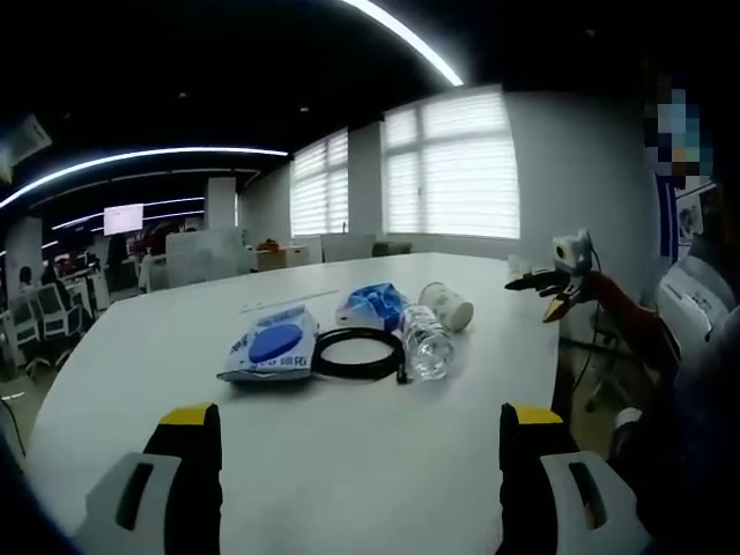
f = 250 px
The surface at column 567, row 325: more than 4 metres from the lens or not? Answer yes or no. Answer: no
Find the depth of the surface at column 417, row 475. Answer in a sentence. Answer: In camera coordinates, the surface at column 417, row 475 has a depth of 0.14 metres.
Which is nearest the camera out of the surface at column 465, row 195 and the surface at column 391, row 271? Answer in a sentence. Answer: Weighing the surface at column 465, row 195 against the surface at column 391, row 271 for camera distance, the nearer is the surface at column 391, row 271.
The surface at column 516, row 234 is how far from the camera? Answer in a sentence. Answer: The distance between the lens and the surface at column 516, row 234 is 1.98 metres.
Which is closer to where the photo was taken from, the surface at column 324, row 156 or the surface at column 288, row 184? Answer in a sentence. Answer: Between the surface at column 324, row 156 and the surface at column 288, row 184, the one more in the foreground is the surface at column 324, row 156.
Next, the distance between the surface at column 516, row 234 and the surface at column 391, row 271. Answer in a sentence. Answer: Measured in 3D, the distance from the surface at column 516, row 234 to the surface at column 391, row 271 is 1.69 metres.
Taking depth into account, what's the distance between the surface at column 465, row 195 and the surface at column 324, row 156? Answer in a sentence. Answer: The straight-line distance between the surface at column 465, row 195 and the surface at column 324, row 156 is 2.64 metres.
